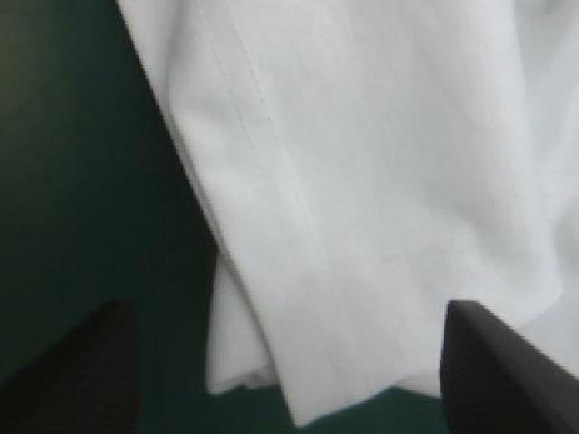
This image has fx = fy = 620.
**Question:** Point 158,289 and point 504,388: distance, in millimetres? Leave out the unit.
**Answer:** 109

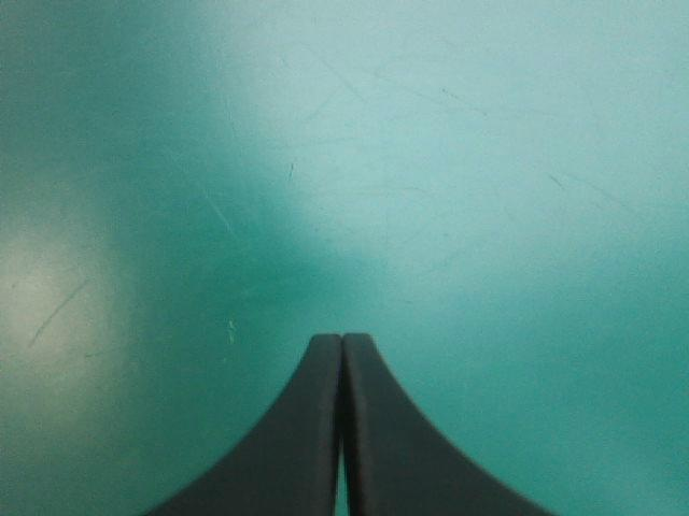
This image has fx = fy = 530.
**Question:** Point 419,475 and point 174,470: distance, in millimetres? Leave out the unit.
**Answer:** 187

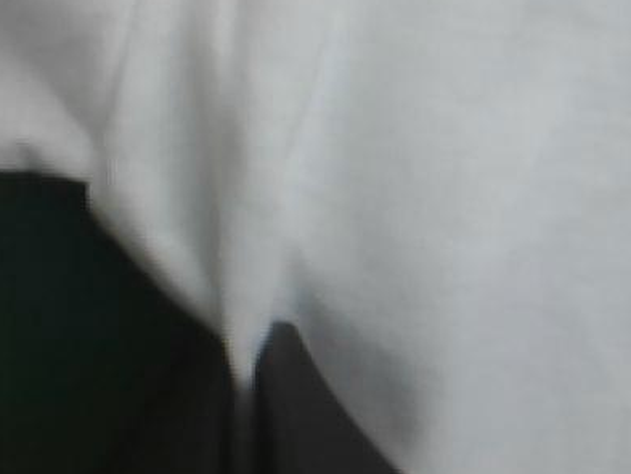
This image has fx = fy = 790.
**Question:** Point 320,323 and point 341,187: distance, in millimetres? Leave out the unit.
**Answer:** 22

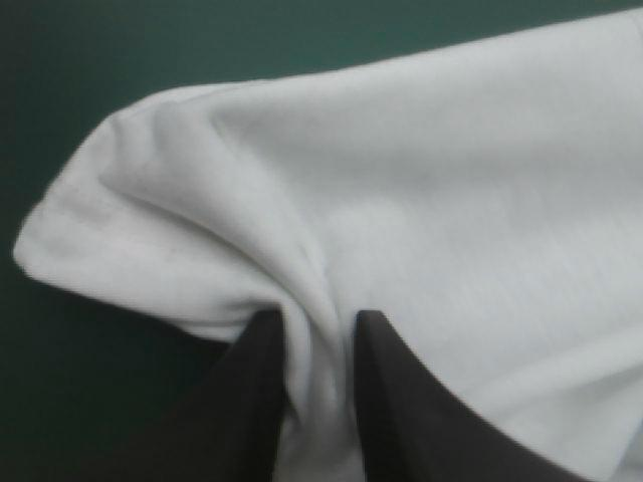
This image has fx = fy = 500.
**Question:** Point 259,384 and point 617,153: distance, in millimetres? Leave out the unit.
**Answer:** 103

